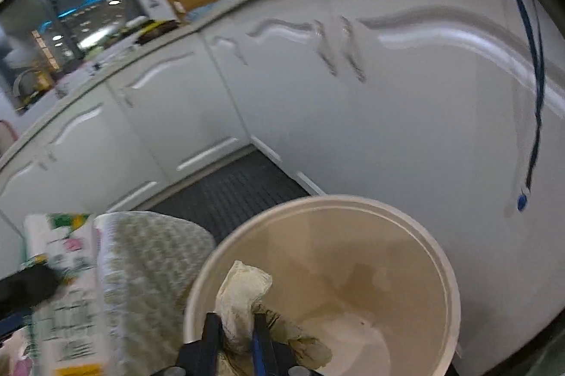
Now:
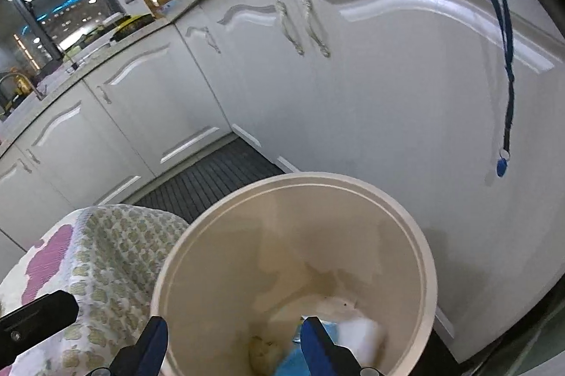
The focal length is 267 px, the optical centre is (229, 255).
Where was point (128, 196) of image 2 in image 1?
[144, 201]
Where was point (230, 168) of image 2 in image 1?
[248, 180]
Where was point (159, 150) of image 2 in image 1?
[177, 157]
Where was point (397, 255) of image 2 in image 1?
[422, 279]
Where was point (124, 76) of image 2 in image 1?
[147, 80]
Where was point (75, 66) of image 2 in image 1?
[97, 67]
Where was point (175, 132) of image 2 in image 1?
[194, 140]
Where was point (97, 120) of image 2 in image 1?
[117, 123]
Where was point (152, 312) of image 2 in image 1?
[188, 324]
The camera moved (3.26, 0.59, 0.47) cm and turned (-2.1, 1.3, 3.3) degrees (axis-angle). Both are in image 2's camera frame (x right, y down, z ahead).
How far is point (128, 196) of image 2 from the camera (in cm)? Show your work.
Match in image 1: (144, 201)
Lens distortion: too large to triangulate
Depth ≈ 134.8 cm
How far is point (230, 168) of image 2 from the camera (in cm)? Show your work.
Match in image 1: (248, 180)
Lens distortion: small
Corrected for the turn = (248, 180) rotated by (2.1, -1.3, -3.3) degrees = (237, 169)
Shift in x = 237 − 230 = 7 px, too small to triangulate
Depth ≈ 117.0 cm
